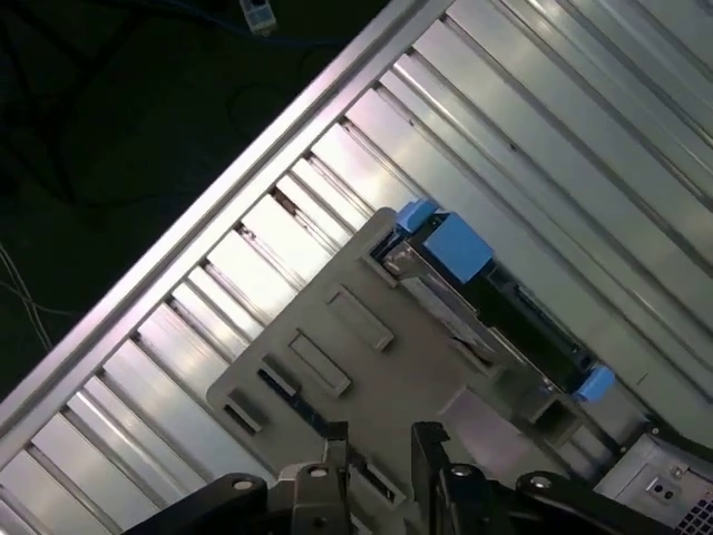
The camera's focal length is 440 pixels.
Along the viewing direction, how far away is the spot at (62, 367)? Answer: 35.0 cm
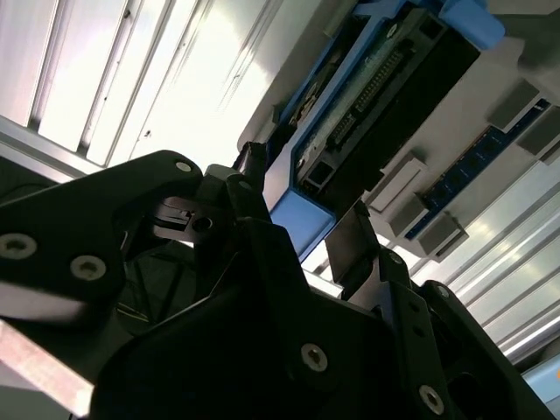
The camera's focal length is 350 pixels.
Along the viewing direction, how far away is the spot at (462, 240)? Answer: 28.9 cm
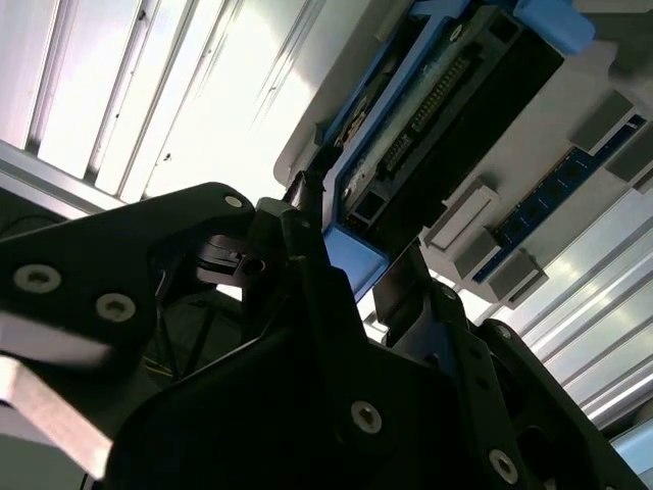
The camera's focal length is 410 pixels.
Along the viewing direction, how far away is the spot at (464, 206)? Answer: 27.1 cm
